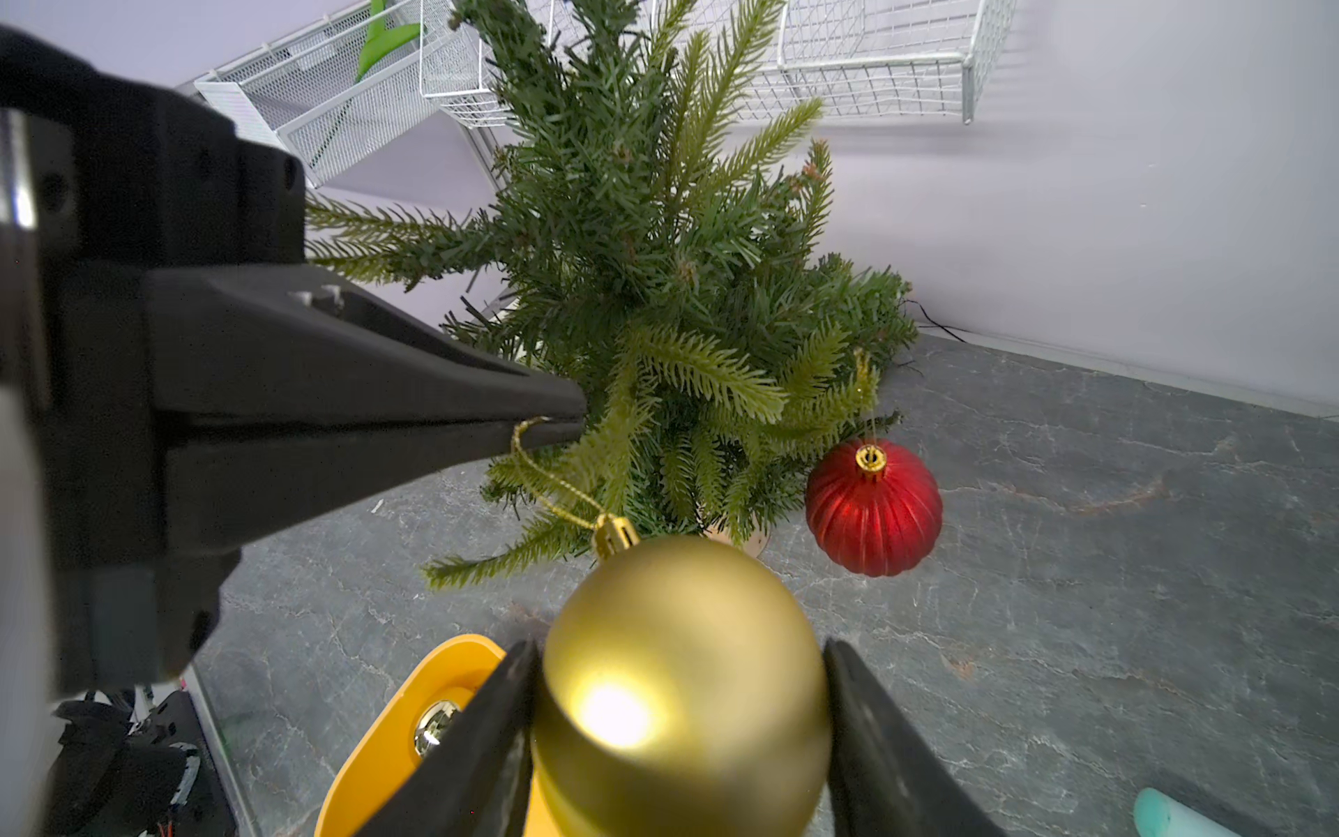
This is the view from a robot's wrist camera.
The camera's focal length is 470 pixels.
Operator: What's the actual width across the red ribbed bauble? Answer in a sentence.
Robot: A gripper closing on the red ribbed bauble needs an opening of about 2.1 inches.
